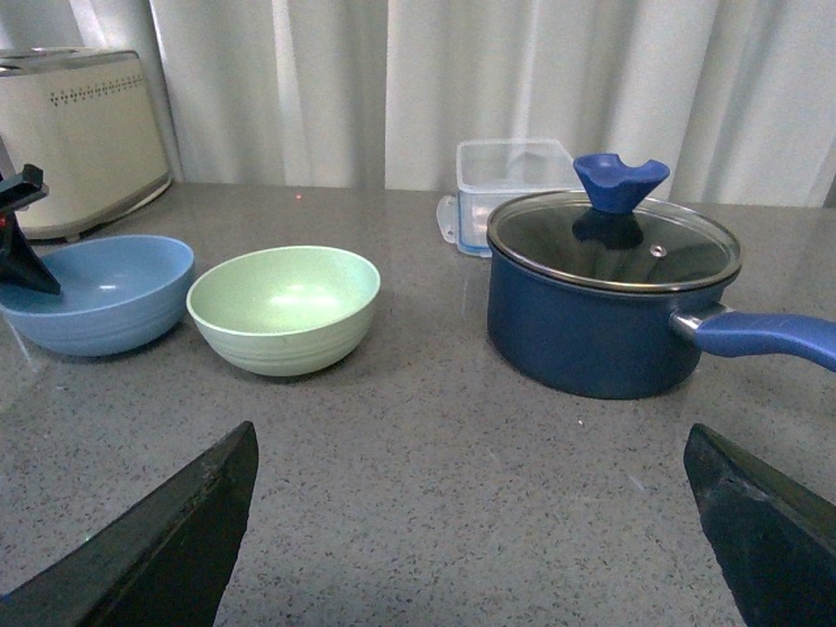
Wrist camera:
lateral offset of the dark blue pot @ x=608, y=307 from the gripper fingers in m? Format: JSON Positive means right. -> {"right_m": 0.10}
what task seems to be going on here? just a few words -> handling kitchen items on a counter
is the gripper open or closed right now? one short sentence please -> the gripper is open.
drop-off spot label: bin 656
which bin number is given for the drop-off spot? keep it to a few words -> bin 656
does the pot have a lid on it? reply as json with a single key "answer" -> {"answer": "yes"}
